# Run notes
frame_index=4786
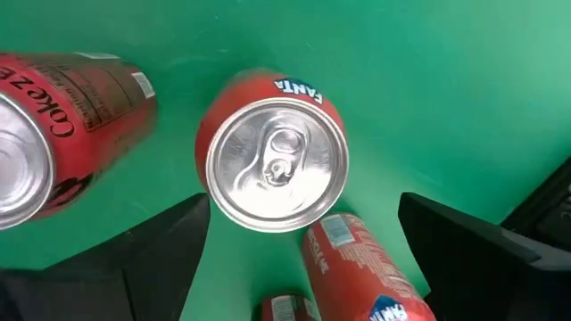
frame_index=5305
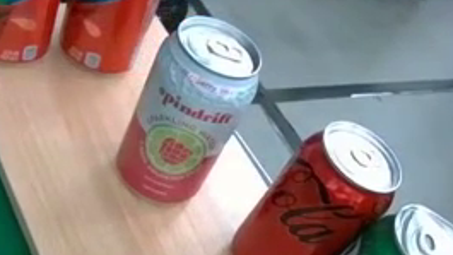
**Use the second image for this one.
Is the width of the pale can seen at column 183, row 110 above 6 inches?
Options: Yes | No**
No

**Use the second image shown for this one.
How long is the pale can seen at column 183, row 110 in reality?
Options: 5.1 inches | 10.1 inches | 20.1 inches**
5.1 inches

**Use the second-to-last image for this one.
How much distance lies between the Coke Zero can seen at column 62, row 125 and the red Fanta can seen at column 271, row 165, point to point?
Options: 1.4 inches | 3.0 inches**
3.0 inches

